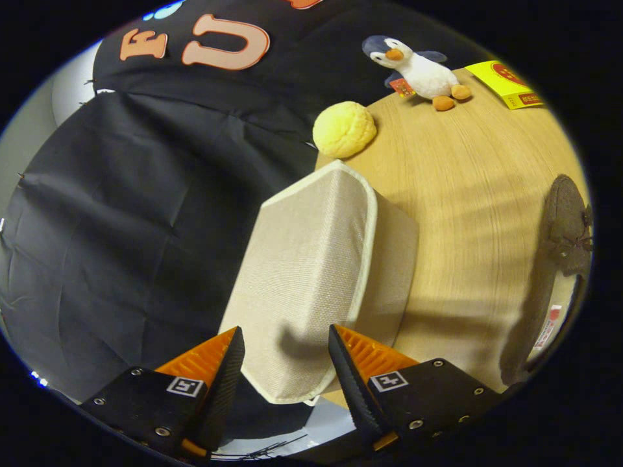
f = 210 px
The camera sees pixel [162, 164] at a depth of 62 cm.
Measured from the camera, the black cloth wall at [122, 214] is 52 cm away.
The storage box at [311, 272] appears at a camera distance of 18 cm.
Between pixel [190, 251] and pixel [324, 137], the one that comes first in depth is pixel [324, 137].
